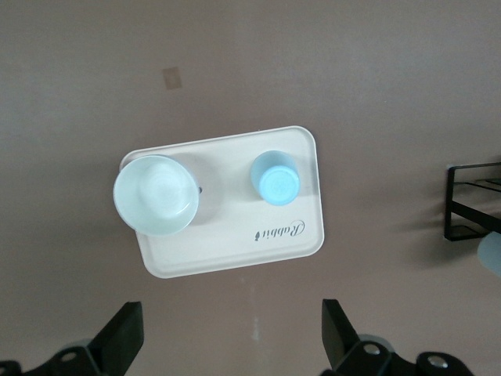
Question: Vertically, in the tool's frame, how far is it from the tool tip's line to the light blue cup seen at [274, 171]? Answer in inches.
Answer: Up by 2.6 inches

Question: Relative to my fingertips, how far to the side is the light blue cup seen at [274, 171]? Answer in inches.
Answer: Right by 1.5 inches

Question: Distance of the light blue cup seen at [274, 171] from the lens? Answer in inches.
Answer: 15.8 inches

